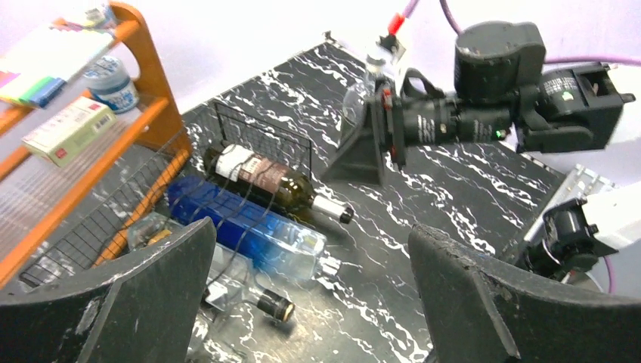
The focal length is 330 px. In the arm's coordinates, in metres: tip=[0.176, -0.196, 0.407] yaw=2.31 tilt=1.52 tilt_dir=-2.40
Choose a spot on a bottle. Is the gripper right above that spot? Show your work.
Bottle: at (301, 198)
Spot straight below the gripper: below the picture
Gap right in the picture ≈ -0.003 m
Gap up in the picture ≈ 0.248 m
Picture right, in the arm's axes = (cos(yaw), sin(yaw)) = (cos(2.31), sin(2.31)) = (-0.674, 0.739)
Picture up, in the arm's axes = (-sin(yaw), cos(yaw)) = (-0.739, -0.674)
Move = gap right × picture right + gap up × picture up = -0.003 × (-0.674, 0.739) + 0.248 × (-0.739, -0.674) = (-0.181, -0.169) m
New position = tip + move = (0.176, -0.196) + (-0.181, -0.169) = (-0.005, -0.365) m
Length of the move = √((-0.181)² + (-0.169)²) = 0.248 m
Lined up (within 0.02 m)? 0.248 ≥ 0.02, so no
